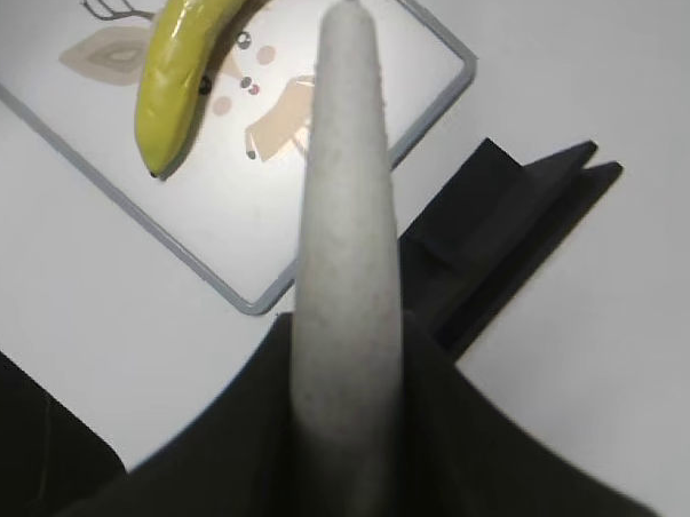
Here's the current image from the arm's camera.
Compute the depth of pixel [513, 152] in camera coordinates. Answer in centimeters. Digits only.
35.3
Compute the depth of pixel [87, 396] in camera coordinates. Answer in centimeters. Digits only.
38.2
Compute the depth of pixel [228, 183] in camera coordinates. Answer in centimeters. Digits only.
36.0
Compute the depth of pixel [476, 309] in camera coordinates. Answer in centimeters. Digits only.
24.3
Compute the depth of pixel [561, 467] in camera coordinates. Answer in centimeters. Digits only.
6.8
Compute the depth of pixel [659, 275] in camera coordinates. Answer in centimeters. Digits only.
35.4
